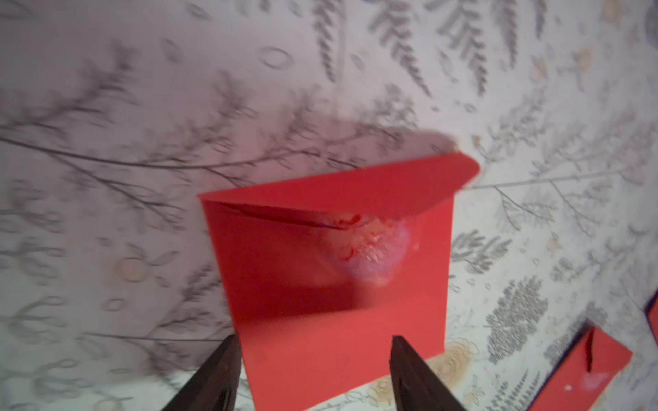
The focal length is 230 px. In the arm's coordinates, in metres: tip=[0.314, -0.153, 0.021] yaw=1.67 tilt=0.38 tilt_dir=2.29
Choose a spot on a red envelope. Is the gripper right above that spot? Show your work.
Red envelope: pixel (332, 247)
Going straight down, the gripper lands at: (315, 330)
Offset right in the image ≈ 0.007 m
Offset up in the image ≈ 0.037 m
Image right, in the arm's axes = (cos(yaw), sin(yaw)) = (cos(1.67), sin(1.67)) = (-0.099, 0.995)
Image up, in the arm's axes = (-sin(yaw), cos(yaw)) = (-0.995, -0.099)
Move = offset right × image right + offset up × image up = 0.007 × (-0.099, 0.995) + 0.037 × (-0.995, -0.099) = (-0.038, 0.003) m
New position = tip + move = (0.314, -0.153) + (-0.038, 0.003) = (0.276, -0.150) m
Length of the move = √((-0.038)² + 0.003²) = 0.038 m
Lined up (within 0.02 m)? 0.038 ≥ 0.02, so no
